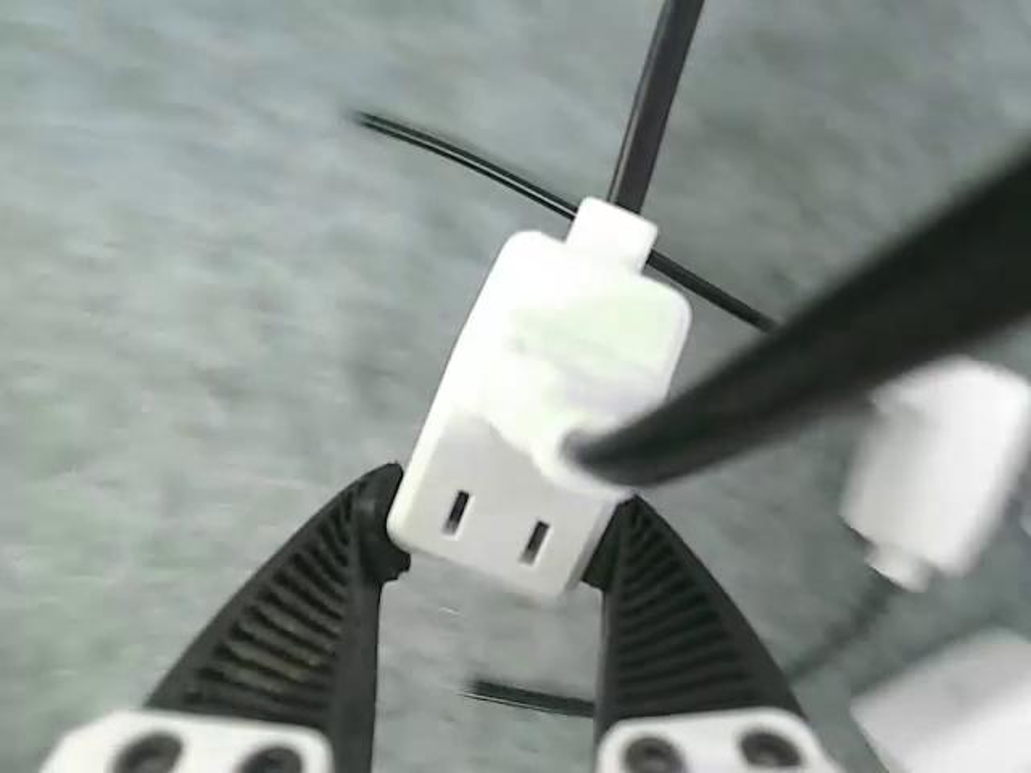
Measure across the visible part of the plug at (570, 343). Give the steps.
True size ~ 5.9 cm
Edge pixels: (480, 574), (623, 211)
Size in pixels = sqrt((623 - 480)**2 + (574 - 211)**2) = 390 px
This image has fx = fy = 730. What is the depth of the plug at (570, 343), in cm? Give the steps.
Depth = focal length * true size / size in pixels = 730 * 5.9 / 390 = 11.0 cm
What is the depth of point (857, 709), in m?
0.208
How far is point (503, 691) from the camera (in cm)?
21.2
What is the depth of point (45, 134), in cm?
20.1
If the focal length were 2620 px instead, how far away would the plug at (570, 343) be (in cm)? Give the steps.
Depth = focal length * true size / size in pixels = 2620 * 5.9 / 390 = 39.6 cm
